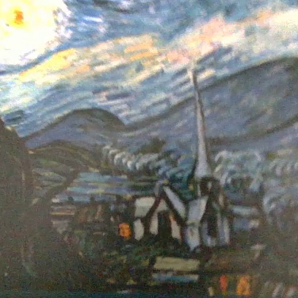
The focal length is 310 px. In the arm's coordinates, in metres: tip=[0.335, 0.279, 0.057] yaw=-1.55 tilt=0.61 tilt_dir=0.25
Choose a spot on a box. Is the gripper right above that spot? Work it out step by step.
Box: at (131, 139)
Where the gripper would land: (128, 284)
Error right in the image ≈ 0.007 m
Error up in the image ≈ 0.036 m
Image right, in the arm's axes = (cos(yaw), sin(yaw)) = (cos(-1.55), sin(-1.55)) = (0.021, -1.000)
Image up, in the arm's axes = (-sin(yaw), cos(yaw)) = (1.000, 0.021)
Move = error right × image right + error up × image up = 0.007 × (0.021, -1.000) + 0.036 × (1.000, 0.021) = (0.036, -0.006) m
Goal = tip + move = (0.335, 0.279) + (0.036, -0.006) = (0.371, 0.273) m
Length of the move = √(0.036² + (-0.006)²) = 0.036 m
Lined up (within 0.02 m)? 0.036 ≥ 0.02, so no
